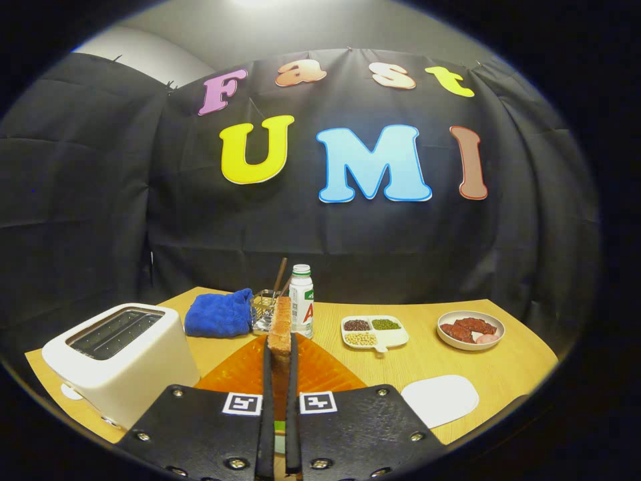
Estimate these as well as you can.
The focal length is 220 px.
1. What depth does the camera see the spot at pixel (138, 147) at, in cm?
69.0 centimetres
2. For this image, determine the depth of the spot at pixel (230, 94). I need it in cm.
74.7 centimetres
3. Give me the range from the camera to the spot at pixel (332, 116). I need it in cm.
67.3 centimetres
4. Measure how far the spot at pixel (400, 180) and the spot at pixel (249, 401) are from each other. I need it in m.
0.707 metres
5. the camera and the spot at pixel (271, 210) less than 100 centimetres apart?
Yes
